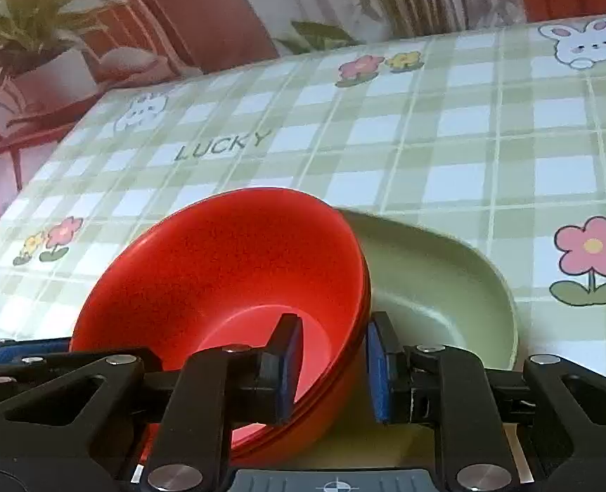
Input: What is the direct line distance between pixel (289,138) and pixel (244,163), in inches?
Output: about 1.6 in
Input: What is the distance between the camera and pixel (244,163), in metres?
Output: about 0.403 m
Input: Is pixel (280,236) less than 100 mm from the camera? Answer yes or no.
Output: no
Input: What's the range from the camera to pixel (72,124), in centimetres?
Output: about 74.8 cm
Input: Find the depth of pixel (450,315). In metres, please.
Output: about 0.214 m
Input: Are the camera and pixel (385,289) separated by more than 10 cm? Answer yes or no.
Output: yes
